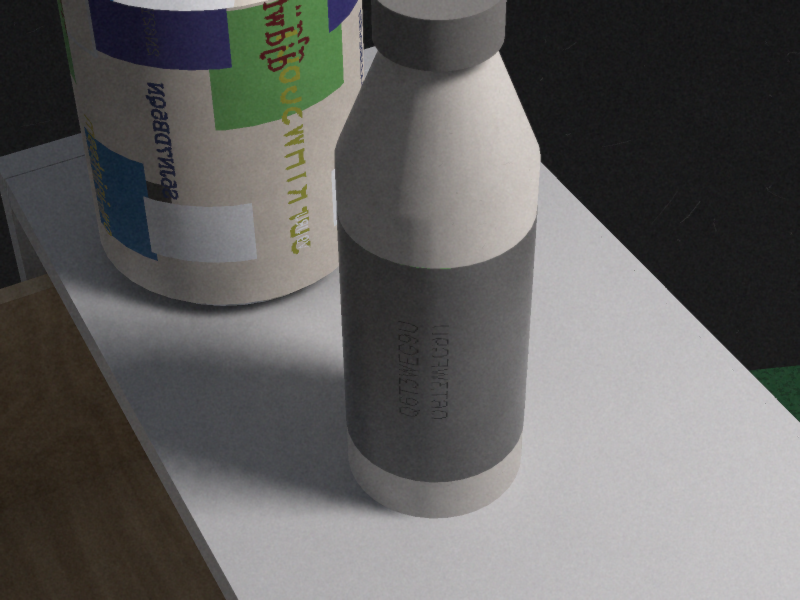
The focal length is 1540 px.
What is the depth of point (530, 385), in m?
0.460
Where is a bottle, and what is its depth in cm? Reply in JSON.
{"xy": [436, 260], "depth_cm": 36.0}
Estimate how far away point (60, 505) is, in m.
0.613
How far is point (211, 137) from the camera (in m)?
0.437
